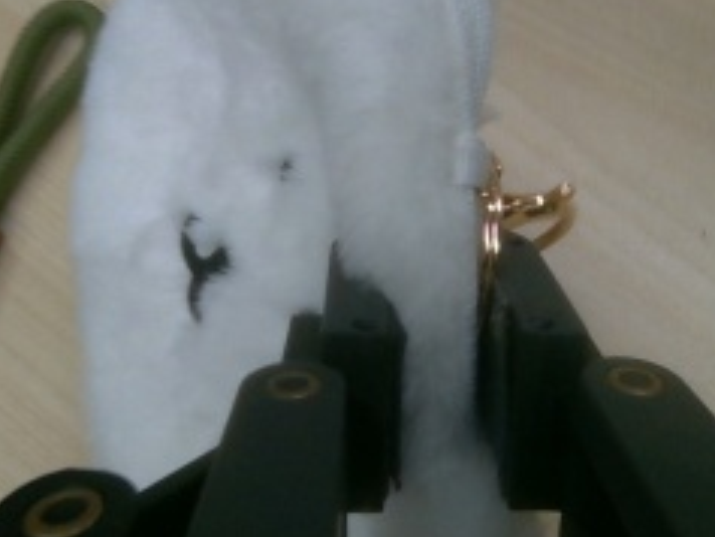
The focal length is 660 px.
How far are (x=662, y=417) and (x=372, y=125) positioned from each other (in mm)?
50

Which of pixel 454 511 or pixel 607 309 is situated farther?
pixel 607 309

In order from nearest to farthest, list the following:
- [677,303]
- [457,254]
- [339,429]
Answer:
[339,429]
[457,254]
[677,303]

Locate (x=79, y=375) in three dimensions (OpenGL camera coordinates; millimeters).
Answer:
(-72, -28, -174)

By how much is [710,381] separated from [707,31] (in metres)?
0.09

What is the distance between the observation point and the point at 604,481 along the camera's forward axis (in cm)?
6.3

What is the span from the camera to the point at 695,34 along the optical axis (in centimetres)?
15.8

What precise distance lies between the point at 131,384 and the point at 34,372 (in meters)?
0.04

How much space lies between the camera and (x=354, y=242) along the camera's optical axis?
8.9 cm

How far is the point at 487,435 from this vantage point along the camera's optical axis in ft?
0.28

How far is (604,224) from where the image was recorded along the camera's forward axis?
0.16 m

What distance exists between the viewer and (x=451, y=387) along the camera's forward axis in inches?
3.40

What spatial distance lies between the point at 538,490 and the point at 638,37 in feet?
0.42

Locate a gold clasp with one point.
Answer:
(514, 209)

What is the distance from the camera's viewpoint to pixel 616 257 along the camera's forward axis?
155mm

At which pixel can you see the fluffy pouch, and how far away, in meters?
(285,161), 0.118 meters

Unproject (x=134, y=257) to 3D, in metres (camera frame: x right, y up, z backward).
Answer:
(-0.052, 0.003, -0.155)

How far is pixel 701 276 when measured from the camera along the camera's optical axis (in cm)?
15.2

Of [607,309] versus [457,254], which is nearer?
[457,254]
